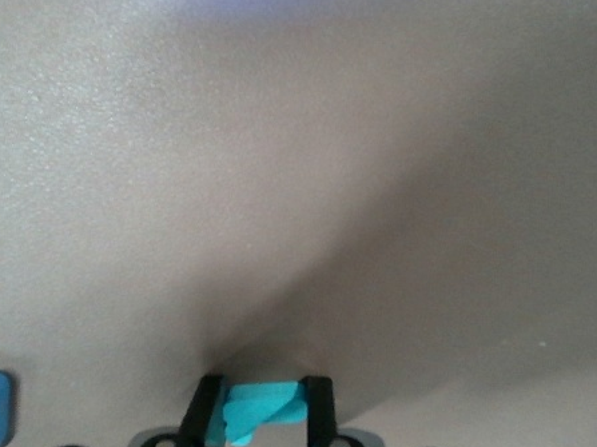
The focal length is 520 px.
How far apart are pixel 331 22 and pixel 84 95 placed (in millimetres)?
65

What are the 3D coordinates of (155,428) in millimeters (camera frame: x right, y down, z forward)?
(-45, 65, 163)

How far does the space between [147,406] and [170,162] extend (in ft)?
0.256

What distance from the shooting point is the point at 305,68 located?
0.129 metres

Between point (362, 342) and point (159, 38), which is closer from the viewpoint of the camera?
point (159, 38)

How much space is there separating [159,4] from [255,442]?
131 millimetres

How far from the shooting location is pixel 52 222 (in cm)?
14.2

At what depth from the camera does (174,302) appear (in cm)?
14.9

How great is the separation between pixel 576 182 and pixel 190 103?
0.344ft

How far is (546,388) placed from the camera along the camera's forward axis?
0.159 m

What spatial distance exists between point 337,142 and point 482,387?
3.50 inches

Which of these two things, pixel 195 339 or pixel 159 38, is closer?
pixel 159 38

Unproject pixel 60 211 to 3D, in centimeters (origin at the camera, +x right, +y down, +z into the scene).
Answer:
(-6.5, -0.3, 14.1)

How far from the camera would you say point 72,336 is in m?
0.153

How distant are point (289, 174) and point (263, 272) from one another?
1.16 inches

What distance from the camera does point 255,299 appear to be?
0.489ft

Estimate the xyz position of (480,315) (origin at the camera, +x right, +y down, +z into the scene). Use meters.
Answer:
(0.053, 0.027, 0.151)

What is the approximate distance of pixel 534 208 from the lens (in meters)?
0.141

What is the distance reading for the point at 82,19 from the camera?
0.126 meters

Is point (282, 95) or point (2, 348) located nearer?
point (282, 95)

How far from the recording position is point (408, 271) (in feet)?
0.480
